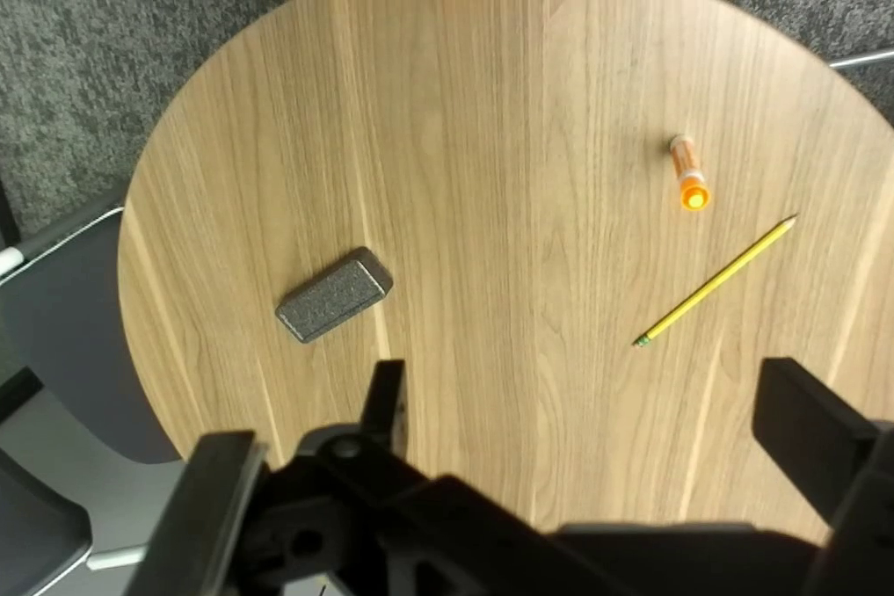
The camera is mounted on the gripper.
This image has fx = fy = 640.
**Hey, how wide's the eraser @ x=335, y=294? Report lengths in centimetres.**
Roughly 5.7 cm.

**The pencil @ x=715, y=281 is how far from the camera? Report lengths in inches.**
Roughly 23.2 in.

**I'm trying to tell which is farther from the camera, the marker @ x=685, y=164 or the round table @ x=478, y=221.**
The round table.

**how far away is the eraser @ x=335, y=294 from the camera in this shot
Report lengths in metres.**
Roughly 0.656 m.

